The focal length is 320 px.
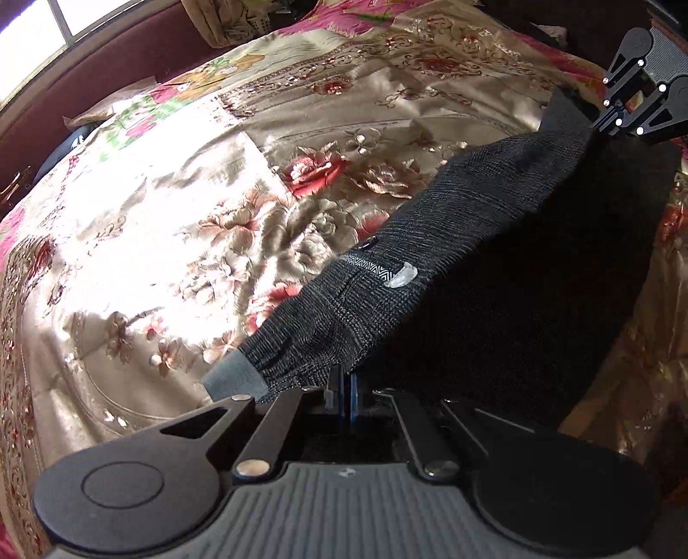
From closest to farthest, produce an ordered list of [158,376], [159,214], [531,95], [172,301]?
[158,376] → [172,301] → [159,214] → [531,95]

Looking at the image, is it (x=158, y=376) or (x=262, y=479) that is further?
(x=158, y=376)

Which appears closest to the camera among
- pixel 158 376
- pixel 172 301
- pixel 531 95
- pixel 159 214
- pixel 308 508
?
pixel 308 508

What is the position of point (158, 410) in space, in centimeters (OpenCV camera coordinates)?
(-18.0, 10.8, 25.7)

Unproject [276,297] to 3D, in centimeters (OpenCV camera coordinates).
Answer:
(-6.8, -0.1, 30.7)

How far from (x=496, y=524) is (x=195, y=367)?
287 mm

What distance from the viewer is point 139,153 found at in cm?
52.5

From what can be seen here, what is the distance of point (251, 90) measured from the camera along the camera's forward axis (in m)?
0.58

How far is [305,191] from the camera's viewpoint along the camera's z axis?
0.38 meters

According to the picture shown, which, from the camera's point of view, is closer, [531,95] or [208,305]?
[208,305]

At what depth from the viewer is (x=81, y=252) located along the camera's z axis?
1.269ft

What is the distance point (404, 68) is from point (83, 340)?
76.9cm

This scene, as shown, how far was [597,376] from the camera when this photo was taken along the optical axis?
21.3 cm

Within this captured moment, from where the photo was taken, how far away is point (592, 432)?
0.19 meters

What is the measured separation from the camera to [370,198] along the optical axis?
366 mm

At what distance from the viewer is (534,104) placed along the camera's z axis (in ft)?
1.47

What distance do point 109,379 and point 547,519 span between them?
1.251ft

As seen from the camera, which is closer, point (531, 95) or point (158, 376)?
point (158, 376)

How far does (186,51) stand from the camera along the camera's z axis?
1291mm

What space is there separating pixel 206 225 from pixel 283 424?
0.36 m

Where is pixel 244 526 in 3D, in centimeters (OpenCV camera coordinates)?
(-1.7, 3.9, 4.2)

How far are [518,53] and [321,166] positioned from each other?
2.067 feet

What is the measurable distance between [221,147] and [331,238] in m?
0.29
